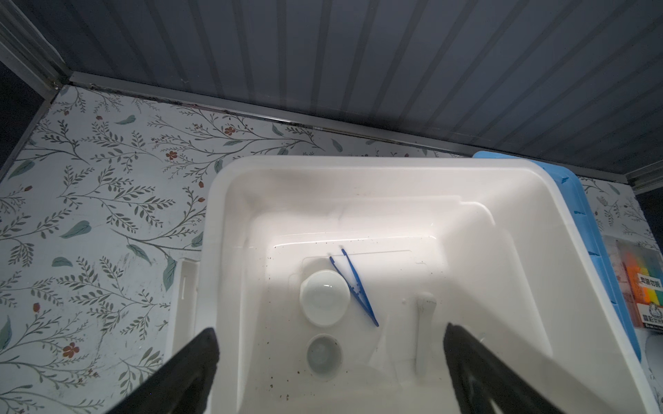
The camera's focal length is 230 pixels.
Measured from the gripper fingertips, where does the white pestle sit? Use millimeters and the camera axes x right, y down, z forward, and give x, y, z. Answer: (130, 111, 234)
